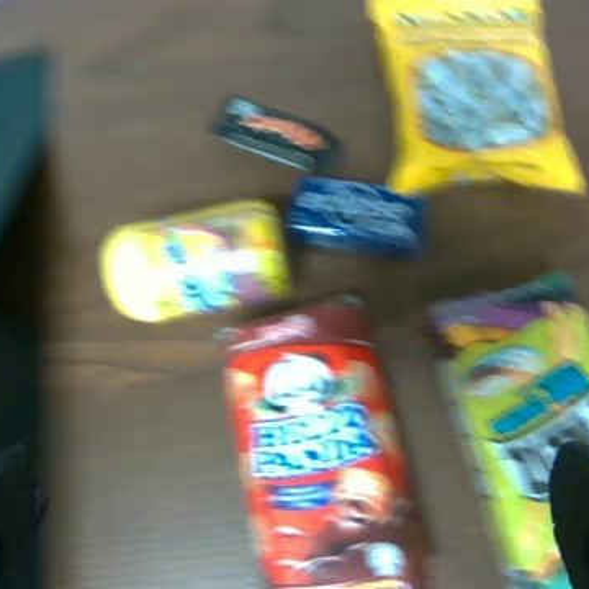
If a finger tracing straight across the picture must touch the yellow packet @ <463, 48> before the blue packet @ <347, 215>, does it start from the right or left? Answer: right
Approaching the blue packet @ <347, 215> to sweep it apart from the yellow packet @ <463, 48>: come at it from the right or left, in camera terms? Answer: right
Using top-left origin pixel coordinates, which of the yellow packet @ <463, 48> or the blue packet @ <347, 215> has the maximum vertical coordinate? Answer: the blue packet
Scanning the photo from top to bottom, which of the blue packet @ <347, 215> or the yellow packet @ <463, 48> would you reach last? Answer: the blue packet
